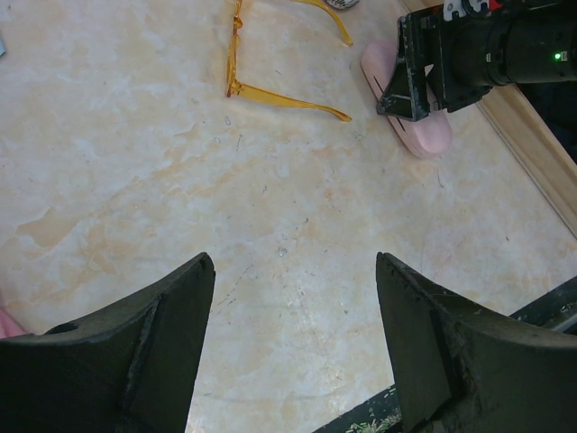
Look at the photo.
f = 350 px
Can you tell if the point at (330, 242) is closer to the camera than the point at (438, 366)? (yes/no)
no
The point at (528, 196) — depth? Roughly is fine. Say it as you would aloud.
fifty centimetres
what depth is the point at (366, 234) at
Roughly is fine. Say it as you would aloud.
thirty-nine centimetres
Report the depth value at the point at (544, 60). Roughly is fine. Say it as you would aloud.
twenty-six centimetres
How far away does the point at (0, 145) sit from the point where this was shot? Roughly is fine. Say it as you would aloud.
twenty-nine centimetres
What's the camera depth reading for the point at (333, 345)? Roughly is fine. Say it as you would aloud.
thirty-four centimetres
